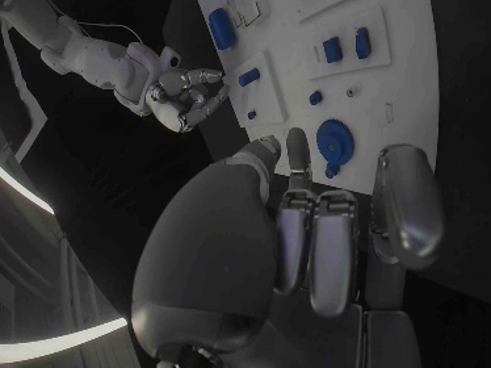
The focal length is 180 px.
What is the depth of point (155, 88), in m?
0.25
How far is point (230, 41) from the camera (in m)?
0.29
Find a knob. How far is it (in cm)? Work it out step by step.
Position in the image: (334, 143)
Opposite edges: (320, 152), (354, 141)
Size in the image = √((354 − 320)² + (152 − 141)²) = 36 px
Actual size ≈ 5.3 cm
Distance from the camera = focal length × actual size / size in the image = 180 × 5.3 / 36 = 26.5 cm
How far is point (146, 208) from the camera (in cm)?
105.6
